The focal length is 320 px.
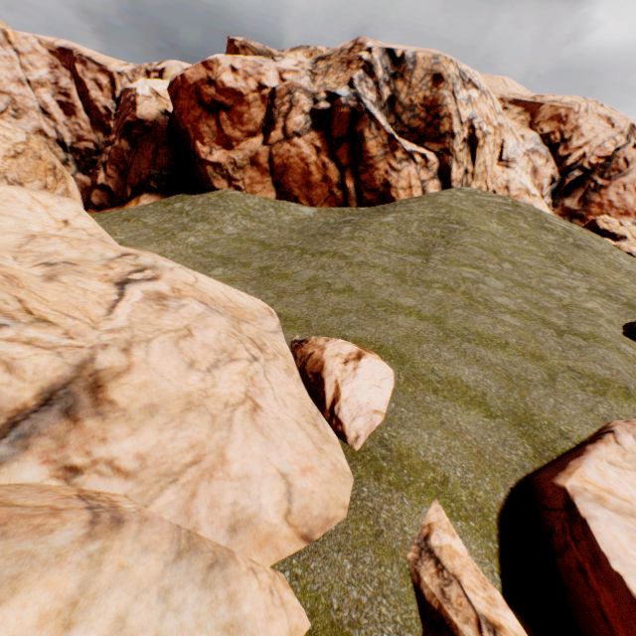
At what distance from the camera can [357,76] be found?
1050 inches

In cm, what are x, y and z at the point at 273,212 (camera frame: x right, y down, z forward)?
(-364, -871, 2617)

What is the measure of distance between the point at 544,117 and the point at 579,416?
1904 inches

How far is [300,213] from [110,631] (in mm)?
26653

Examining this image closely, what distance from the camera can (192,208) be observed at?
1008 inches

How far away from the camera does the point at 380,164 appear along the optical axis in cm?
2703

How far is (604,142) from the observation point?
40531 mm

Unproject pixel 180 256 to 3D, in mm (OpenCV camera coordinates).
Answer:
(-7946, -3528, 18359)

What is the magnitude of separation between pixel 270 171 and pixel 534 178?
33.9 m

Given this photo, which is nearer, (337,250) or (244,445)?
(244,445)

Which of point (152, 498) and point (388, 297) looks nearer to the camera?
point (152, 498)

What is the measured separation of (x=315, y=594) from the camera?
4355mm

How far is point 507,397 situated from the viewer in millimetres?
8125

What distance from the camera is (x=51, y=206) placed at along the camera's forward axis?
13.5 metres

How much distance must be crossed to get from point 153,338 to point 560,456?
8.97m

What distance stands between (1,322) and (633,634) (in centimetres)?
1035

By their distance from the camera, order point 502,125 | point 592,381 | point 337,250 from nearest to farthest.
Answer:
point 592,381 < point 337,250 < point 502,125

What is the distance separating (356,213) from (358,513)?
24.7 m

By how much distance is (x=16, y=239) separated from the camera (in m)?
9.80

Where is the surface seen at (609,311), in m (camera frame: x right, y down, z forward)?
(12.93, -0.29, 14.09)

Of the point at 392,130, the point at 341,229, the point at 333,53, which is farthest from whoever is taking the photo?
the point at 333,53

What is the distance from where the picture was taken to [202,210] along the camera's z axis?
82.8 feet

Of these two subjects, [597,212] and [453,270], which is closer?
[453,270]
